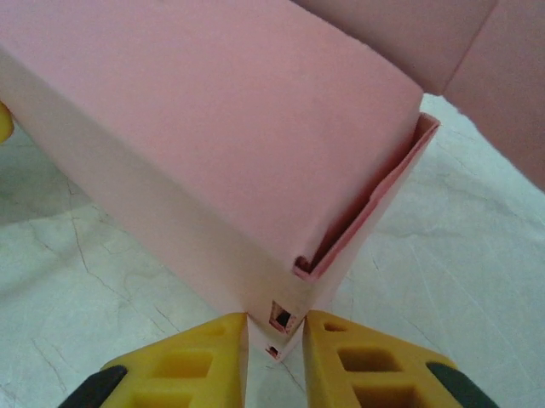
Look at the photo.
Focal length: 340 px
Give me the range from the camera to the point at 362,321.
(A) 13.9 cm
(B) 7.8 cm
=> (A)
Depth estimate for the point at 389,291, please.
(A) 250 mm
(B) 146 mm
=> (B)
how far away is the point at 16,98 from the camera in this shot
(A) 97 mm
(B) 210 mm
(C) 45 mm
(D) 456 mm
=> (A)
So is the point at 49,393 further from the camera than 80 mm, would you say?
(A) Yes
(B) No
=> (A)
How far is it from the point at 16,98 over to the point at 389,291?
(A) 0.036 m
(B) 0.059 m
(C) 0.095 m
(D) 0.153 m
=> (D)
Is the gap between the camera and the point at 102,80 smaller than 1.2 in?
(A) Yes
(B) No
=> (B)
